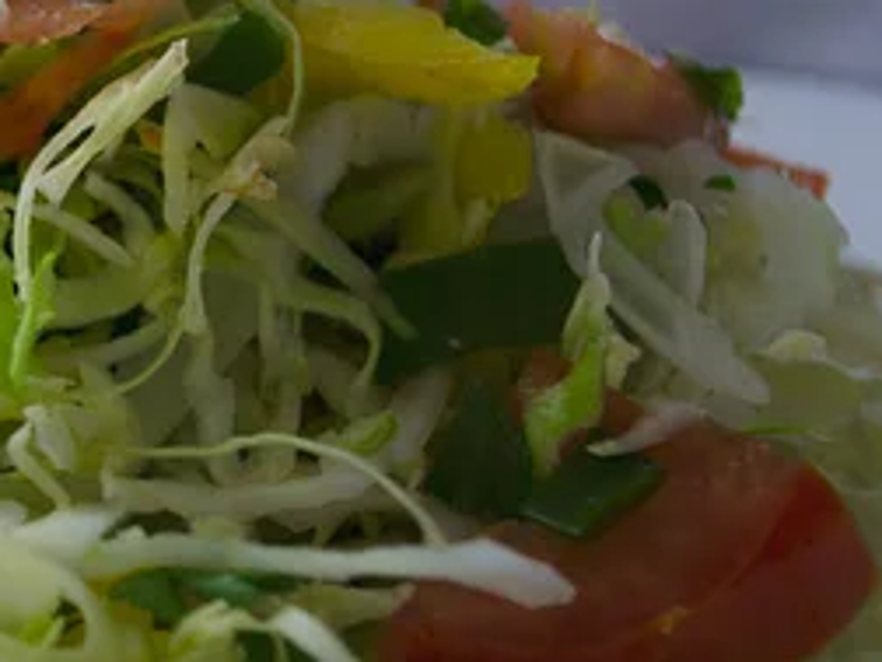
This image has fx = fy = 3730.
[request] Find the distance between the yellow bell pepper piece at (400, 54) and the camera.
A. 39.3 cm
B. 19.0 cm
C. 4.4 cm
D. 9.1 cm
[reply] A. 39.3 cm
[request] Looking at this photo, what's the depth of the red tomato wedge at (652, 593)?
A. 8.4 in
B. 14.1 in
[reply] B. 14.1 in
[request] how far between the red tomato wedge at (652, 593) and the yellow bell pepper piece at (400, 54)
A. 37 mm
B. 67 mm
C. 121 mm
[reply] B. 67 mm
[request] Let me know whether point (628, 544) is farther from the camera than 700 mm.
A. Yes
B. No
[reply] B. No
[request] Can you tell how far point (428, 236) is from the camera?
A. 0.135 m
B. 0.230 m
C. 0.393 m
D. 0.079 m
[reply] C. 0.393 m
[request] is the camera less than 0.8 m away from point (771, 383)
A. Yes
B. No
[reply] A. Yes
